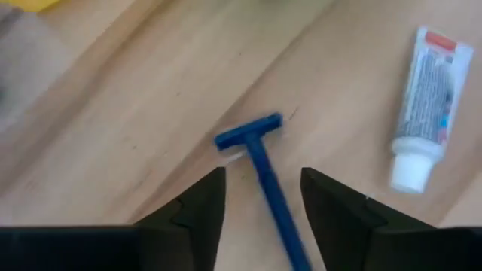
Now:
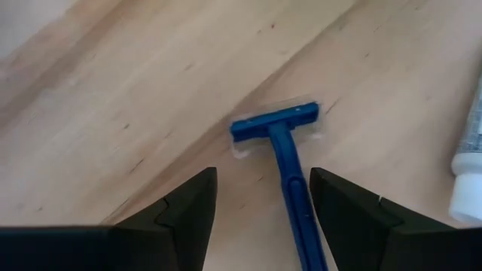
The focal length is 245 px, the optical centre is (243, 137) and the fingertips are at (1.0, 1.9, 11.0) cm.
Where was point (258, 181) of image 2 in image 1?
[240, 180]
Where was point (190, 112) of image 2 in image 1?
[182, 130]
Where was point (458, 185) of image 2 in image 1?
[396, 163]
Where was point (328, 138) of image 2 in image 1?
[294, 138]
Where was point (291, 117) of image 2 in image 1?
[259, 127]
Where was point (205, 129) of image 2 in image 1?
[195, 143]
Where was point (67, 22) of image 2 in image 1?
[76, 71]
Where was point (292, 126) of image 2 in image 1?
[262, 133]
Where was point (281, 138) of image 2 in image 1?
[254, 144]
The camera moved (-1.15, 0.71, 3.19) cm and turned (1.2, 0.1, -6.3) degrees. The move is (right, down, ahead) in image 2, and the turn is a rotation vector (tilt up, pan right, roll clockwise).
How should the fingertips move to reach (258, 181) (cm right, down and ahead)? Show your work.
Same point in image 1: (240, 180)
Lens distortion: small
With the camera's turn undone = (240, 180) rotated by (-1.2, -0.1, 6.3) degrees = (235, 185)
Disparity in x = 235 - 258 = -23 px
Pixels from centre = 235 - 243 = -8 px
Depth = (focal length × move right - pixels from centre × move ahead) / disparity = (245 × (-1.15) - (-8) × 3.19) / (-23) = (-281.75 - (-25.52)) / (-23) = -256.23 / (-23) = 11.1 cm
Right of the camera = (x - centre x) × depth / focal length = (258 - 243) × 11.1 / 245 = 0.7 cm
Down from the camera = (y - centre y) × depth / focal length = (181 - 137) × 11.1 / 245 = 2.0 cm
From the fingertips = (right, down, depth) - fingertips = (0.7, 2.0, 11.1) - (1.0, 1.9, 11.0) = (-0.3, 0.1, 0.1) cm
Would closing now pinch that exact spot? yes
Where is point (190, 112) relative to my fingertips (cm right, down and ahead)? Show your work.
Same point in image 1: (182, 130)
Lens distortion: small
With the camera's turn undone = (182, 130) rotated by (-1.2, -0.1, 6.3) degrees = (182, 128)
Disparity in y = 128 - 112 = 16 px
Pixels from centre = 128 - 137 = -9 px
Depth = (focal length × move down - pixels from centre × move ahead) / disparity = (245 × 0.71 - (-9) × 3.19) / 16 = (173.95 - (-28.71)) / 16 = 202.66 / 16 = 12.7 cm
Right of the camera = (x - centre x) × depth / focal length = (190 - 243) × 12.7 / 245 = -2.7 cm
Down from the camera = (y - centre y) × depth / focal length = (112 - 137) × 12.7 / 245 = -1.3 cm
From the fingertips = (right, down, depth) - fingertips = (-2.7, -1.3, 12.7) - (1.0, 1.9, 11.0) = (-3.7, -3.2, 1.7) cm
Would closing now pinch that exact spot? no
